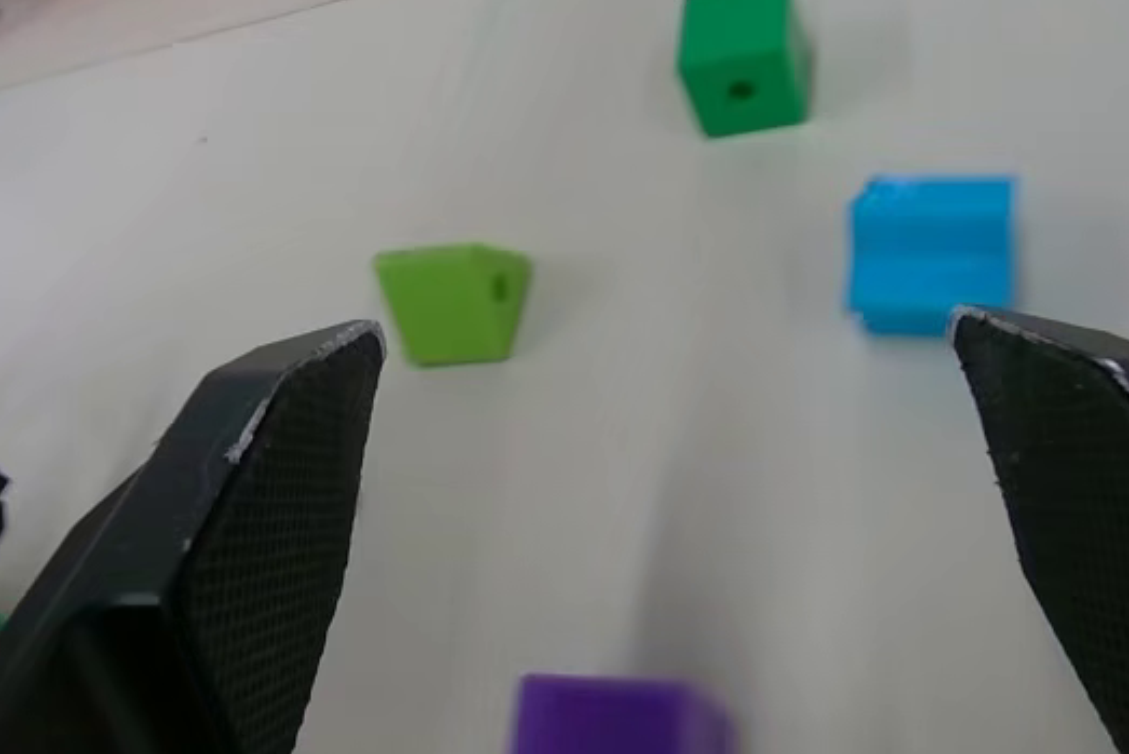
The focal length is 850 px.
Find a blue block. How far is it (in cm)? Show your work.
Position in the image: (929, 236)
Opposite edges: (851, 257), (1013, 257)
Size in pixels = 1013 − 851 = 162 px
True size ≈ 2.9 cm
Distance = focal length × true size ÷ size in pixels = 850 × 2.9 ÷ 162 = 15.2 cm
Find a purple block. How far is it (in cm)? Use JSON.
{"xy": [599, 739], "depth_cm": 12.7}
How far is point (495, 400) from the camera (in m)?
0.210
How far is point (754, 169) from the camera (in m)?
0.221
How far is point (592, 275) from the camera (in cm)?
22.2
